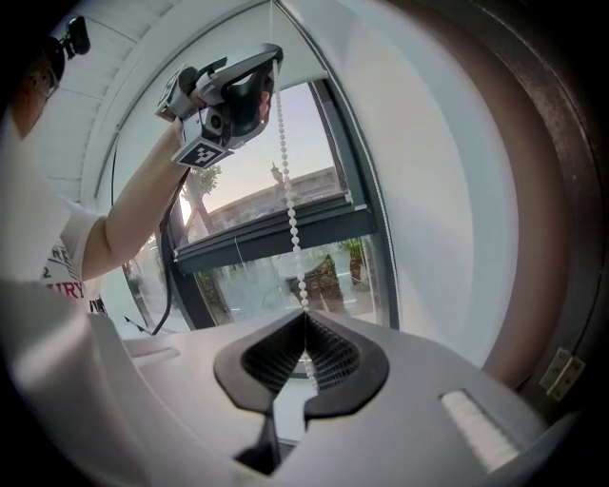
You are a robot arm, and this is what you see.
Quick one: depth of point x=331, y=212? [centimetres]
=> About 39.1 centimetres.
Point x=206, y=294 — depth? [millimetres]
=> About 671 millimetres.
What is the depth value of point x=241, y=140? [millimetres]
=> About 173 millimetres.
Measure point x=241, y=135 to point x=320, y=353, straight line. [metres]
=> About 0.262 metres.
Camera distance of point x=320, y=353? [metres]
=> About 0.083 metres.
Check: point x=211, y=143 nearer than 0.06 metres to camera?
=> No.
